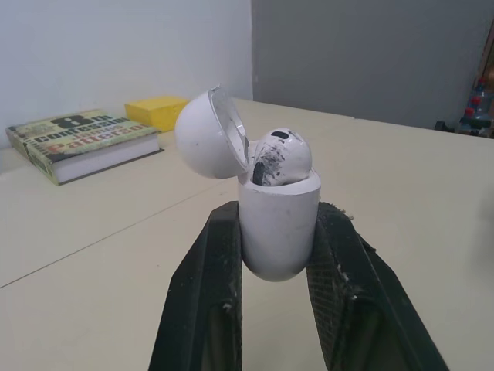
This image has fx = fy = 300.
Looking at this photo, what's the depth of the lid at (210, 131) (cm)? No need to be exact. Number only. 6
